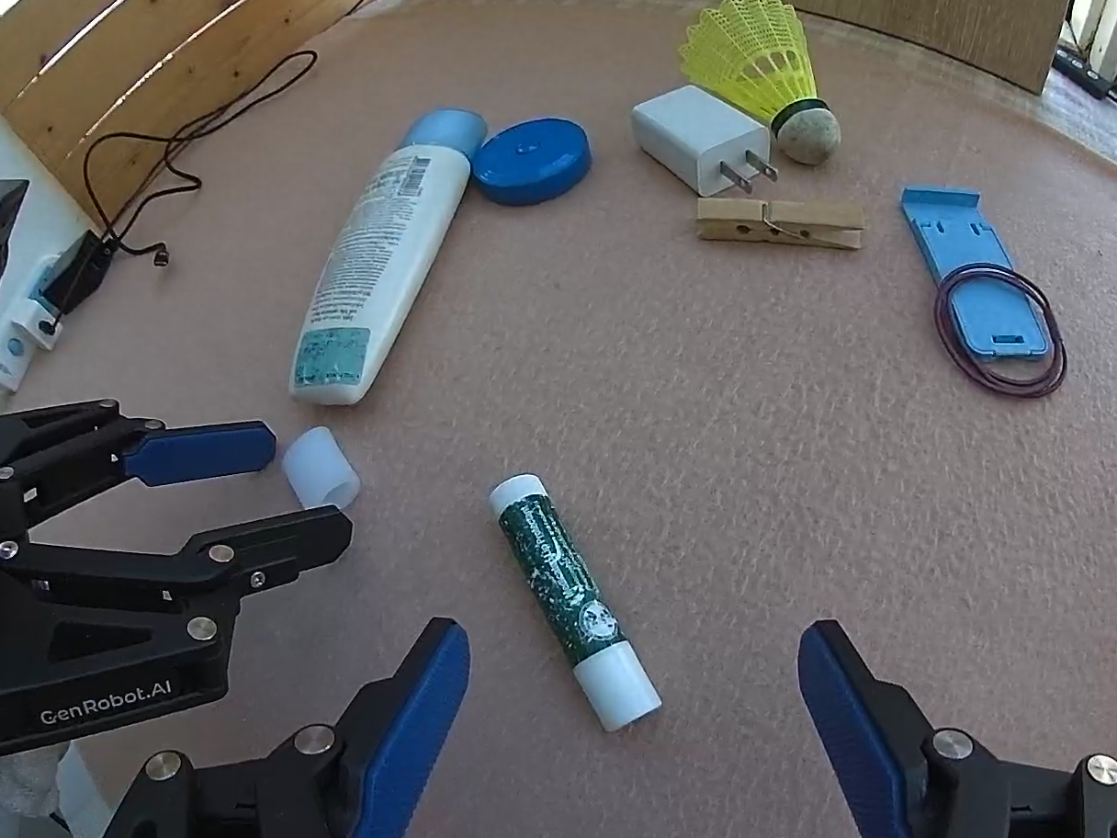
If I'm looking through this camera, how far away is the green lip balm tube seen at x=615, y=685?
Somewhere near 126 millimeters.

